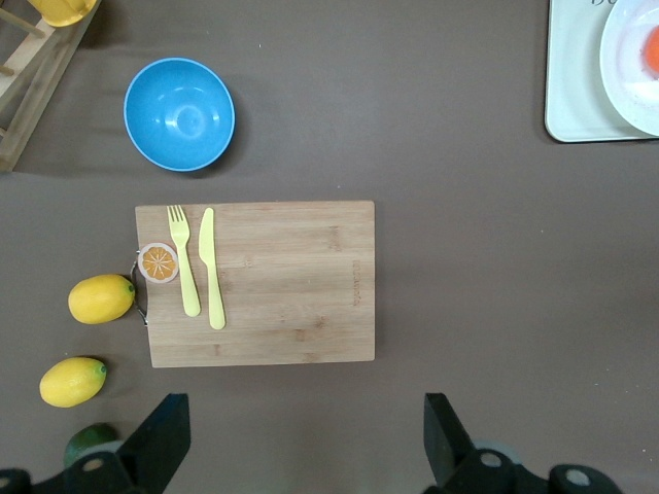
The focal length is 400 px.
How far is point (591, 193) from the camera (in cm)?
58.1
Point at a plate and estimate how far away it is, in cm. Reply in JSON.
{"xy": [630, 82], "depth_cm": 55.5}
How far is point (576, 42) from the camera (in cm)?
54.4
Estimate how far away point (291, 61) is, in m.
0.534
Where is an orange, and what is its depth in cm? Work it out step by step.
Pixel: (157, 259)
Opposite edges: (138, 262), (177, 262)
Span in the image = 177 - 138 = 39 px
Actual span ≈ 5.5 cm
Depth = focal length · actual span / span in the image = 400 · 5.5 / 39 = 56.4 cm
